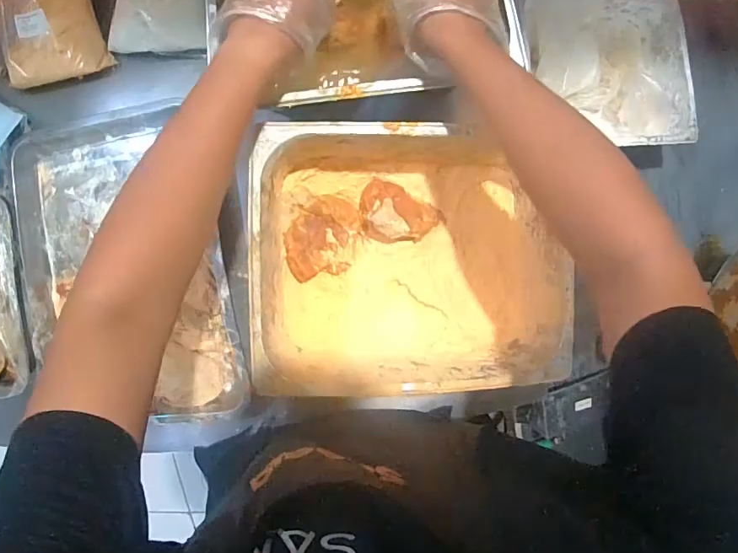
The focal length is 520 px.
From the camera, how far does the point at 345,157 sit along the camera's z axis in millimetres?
577

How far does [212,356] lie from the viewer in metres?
0.630

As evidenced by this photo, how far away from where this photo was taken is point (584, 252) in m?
0.349

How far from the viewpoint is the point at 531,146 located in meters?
0.368

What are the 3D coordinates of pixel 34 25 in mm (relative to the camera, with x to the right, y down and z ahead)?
(-419, -284, 486)

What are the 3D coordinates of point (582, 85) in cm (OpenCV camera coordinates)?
(35.6, -30.5, 76.7)

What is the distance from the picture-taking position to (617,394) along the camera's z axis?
1.108 feet

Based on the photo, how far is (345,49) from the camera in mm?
527

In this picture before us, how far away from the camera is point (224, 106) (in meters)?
0.374

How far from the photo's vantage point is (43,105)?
58.5 cm

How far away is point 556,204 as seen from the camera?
36.0 cm

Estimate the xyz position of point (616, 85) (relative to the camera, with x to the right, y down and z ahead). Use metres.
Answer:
(0.434, -0.317, 0.787)

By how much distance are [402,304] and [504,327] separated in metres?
0.126
